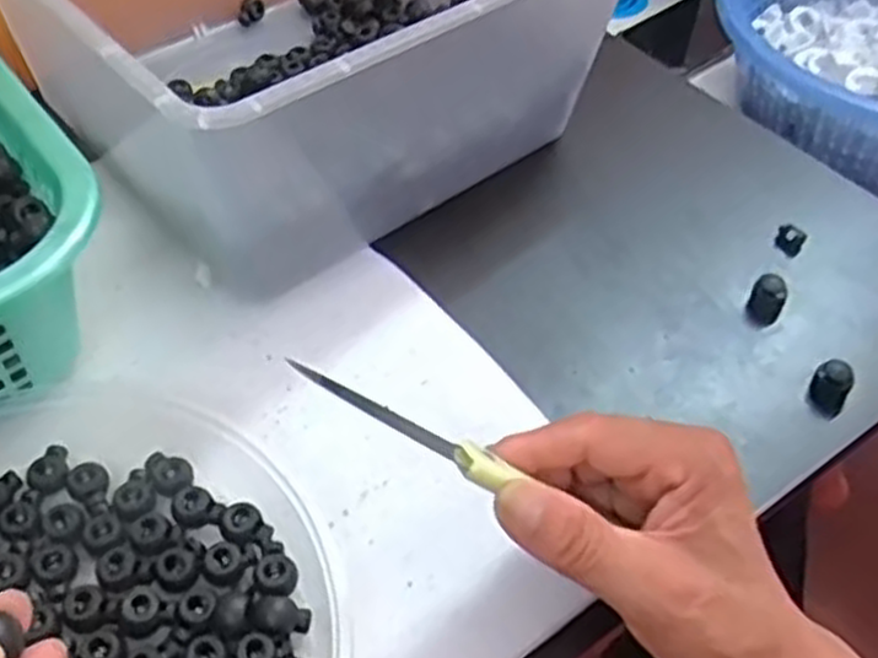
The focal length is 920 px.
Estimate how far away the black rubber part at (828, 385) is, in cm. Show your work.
Opposite edges: (843, 360), (819, 414)
Actual size ≈ 2.8 cm
Size in pixels = √((843 − 819)² + (414 − 360)²) = 59 px
Distance = focal length × actual size ÷ size in pixels = 920 × 2.8 ÷ 59 = 43.7 cm
